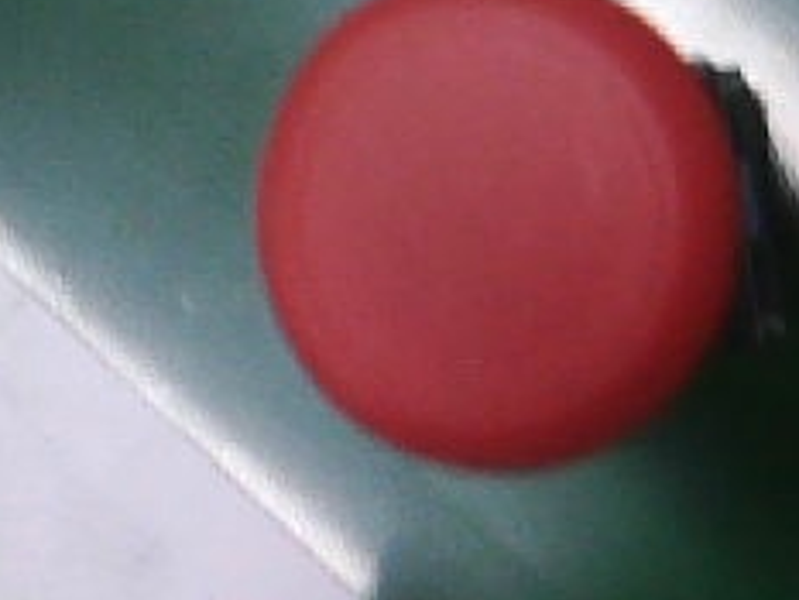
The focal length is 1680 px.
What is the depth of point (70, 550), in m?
0.290
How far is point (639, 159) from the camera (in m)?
0.102
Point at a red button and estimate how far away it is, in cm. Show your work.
Location: (498, 180)
Endpoints: (262, 219), (738, 219)
Size in pixels = 738 - 262 = 476 px
Real size ~ 3.0 cm
Depth = focal length * real size / size in pixels = 1680 * 3.0 / 476 = 10.6 cm
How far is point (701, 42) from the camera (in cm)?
19.9
